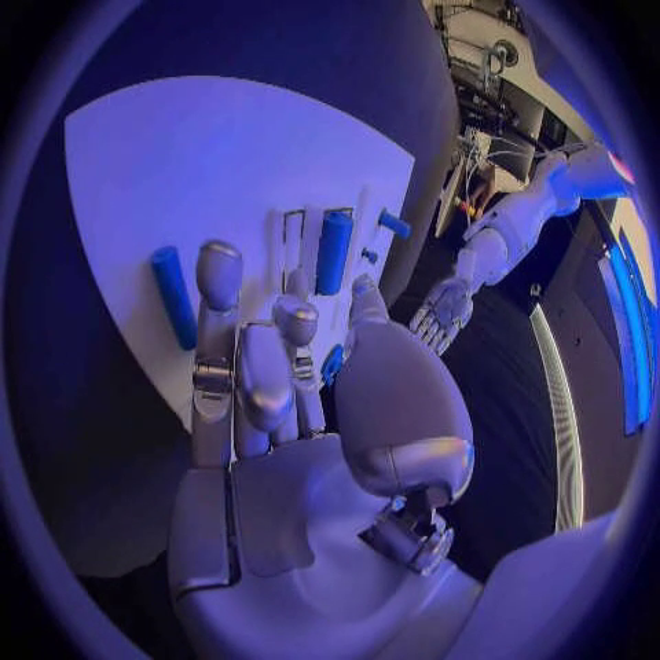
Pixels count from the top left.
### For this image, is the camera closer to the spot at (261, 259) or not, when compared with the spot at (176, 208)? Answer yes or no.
No.

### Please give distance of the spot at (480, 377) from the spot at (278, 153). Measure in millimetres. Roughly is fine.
1407 millimetres.

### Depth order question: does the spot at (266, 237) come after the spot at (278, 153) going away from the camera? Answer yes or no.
Yes.

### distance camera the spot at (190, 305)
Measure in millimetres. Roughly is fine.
87 millimetres.

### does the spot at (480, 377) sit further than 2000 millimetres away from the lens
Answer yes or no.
No.

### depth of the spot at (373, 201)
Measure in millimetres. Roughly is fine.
211 millimetres.

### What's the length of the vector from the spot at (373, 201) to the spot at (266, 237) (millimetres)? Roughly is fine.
156 millimetres.

